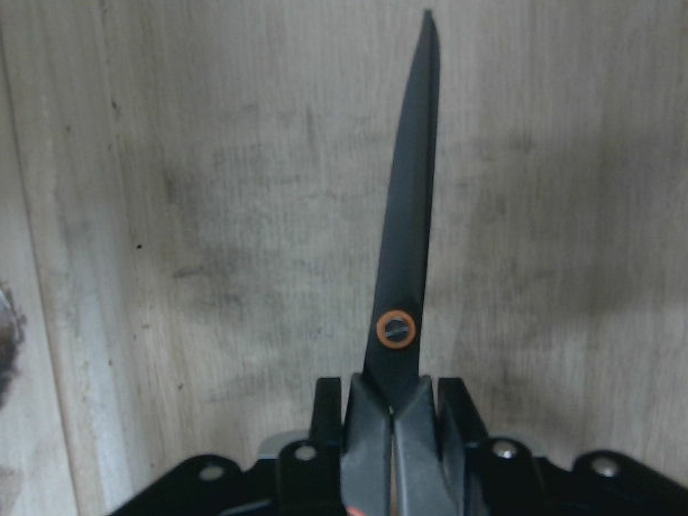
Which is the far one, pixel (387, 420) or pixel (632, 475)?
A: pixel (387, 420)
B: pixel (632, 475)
A: pixel (387, 420)
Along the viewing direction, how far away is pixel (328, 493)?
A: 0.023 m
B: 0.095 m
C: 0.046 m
B: 0.095 m
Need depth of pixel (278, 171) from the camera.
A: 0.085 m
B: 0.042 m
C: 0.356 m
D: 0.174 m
D: 0.174 m
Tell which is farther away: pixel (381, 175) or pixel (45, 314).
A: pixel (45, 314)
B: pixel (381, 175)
B: pixel (381, 175)
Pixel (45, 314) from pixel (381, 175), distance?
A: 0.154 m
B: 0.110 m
B: 0.110 m
